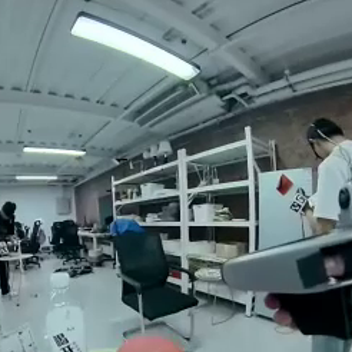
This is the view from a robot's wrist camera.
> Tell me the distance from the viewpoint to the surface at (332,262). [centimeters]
About 11.7 centimeters
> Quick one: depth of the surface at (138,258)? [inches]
About 70.3 inches
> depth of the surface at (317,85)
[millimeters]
About 2352 millimeters
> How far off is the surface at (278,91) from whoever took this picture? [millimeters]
About 2632 millimeters
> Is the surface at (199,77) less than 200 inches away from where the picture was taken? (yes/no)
Yes
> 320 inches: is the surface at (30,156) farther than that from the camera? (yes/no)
No
